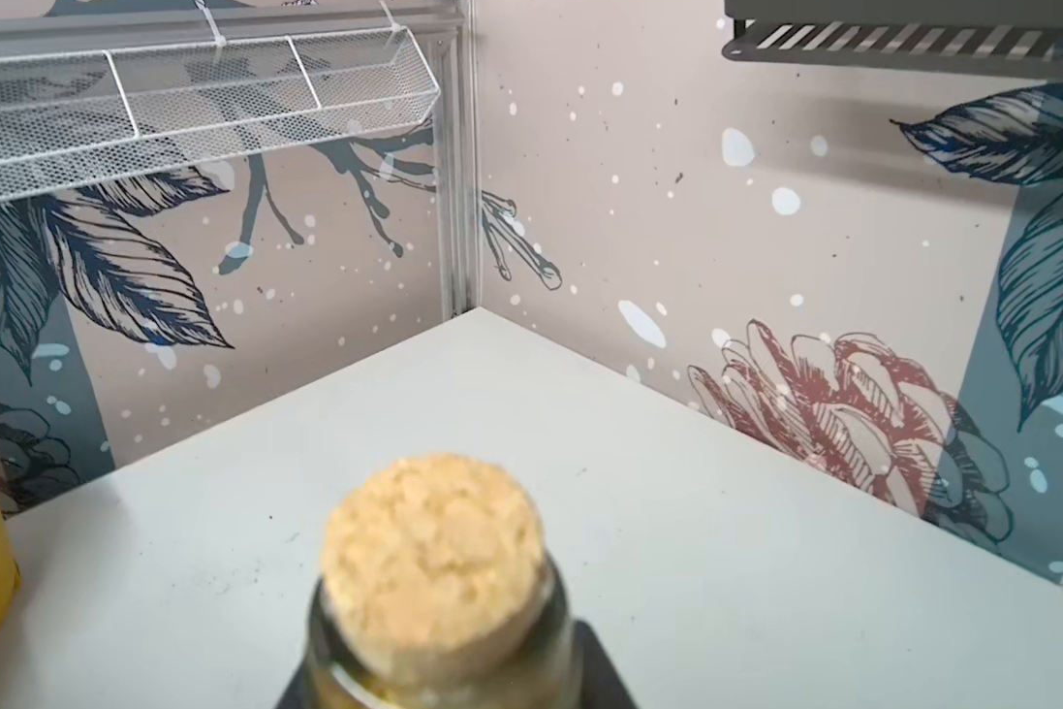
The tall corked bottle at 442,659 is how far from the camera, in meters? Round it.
From where the picture was taken, the tall corked bottle at 442,659 is about 0.06 meters away.
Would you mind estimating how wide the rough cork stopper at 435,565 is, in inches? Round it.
Width-wise, the rough cork stopper at 435,565 comes in at 1 inch.
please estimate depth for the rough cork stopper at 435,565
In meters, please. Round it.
The camera is separated from the rough cork stopper at 435,565 by 0.07 meters.
